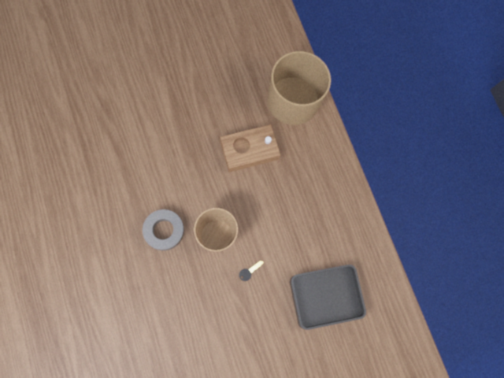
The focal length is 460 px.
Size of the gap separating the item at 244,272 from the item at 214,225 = 1.6 in
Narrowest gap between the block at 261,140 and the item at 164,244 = 4.3 in
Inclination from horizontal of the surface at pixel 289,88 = 0 deg
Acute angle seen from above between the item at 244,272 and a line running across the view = 27 deg
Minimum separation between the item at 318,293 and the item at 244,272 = 1.9 in
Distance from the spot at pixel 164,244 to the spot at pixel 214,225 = 3.3 in
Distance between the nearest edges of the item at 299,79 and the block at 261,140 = 0.9 in
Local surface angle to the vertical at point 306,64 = 1 deg
